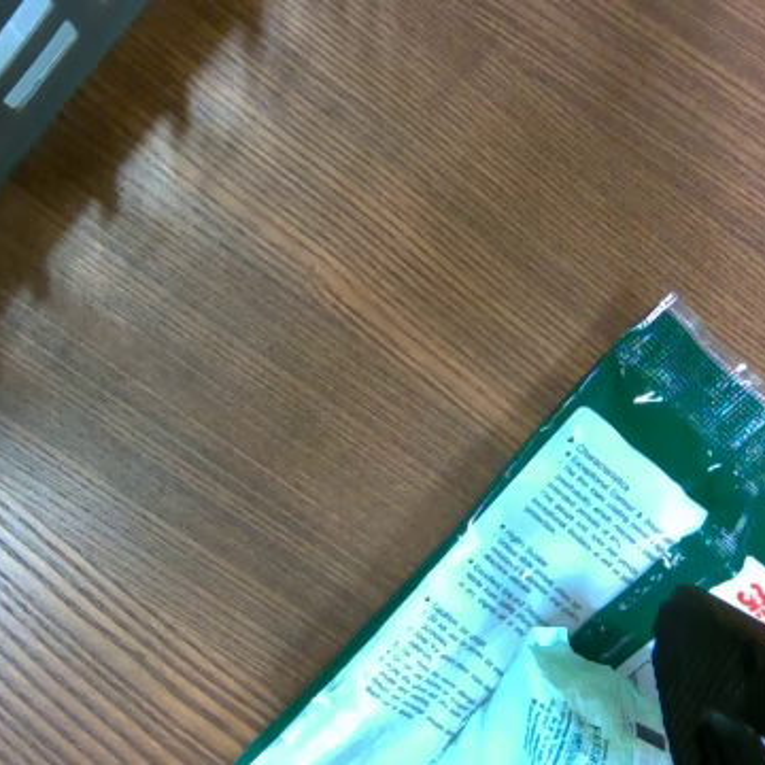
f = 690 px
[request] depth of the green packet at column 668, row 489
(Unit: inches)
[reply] ~8.7 in
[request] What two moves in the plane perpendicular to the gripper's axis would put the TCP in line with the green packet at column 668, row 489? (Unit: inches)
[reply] right 4.6 in, then down 2.2 in
